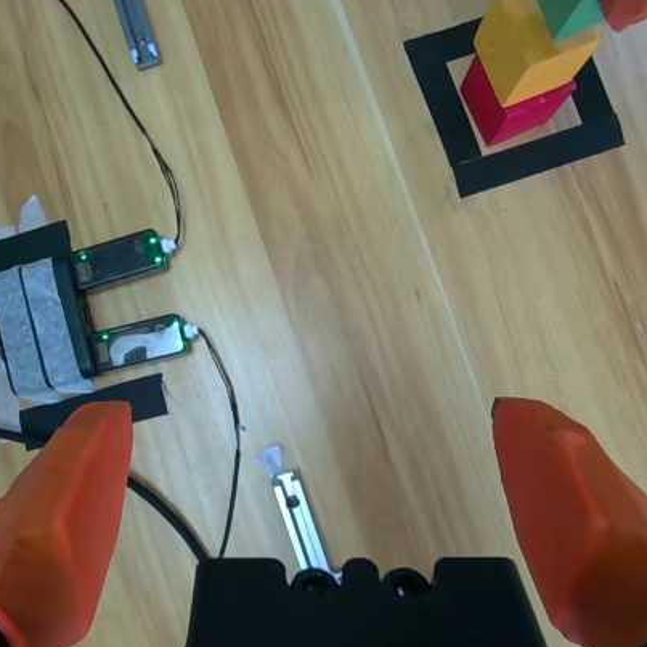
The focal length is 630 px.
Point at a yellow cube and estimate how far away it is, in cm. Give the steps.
Pixel: (525, 63)
Edges: (482, 25), (570, 78)
Size in the image = √((570 − 482)² + (78 − 25)²) = 103 px
Real size ≈ 5.2 cm
Depth = focal length × real size ÷ size in the image = 630 × 5.2 ÷ 103 = 31.8 cm
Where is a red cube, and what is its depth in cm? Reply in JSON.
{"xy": [498, 122], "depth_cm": 34.9}
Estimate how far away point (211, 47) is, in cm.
38.2
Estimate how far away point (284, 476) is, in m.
0.364
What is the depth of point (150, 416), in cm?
37.3
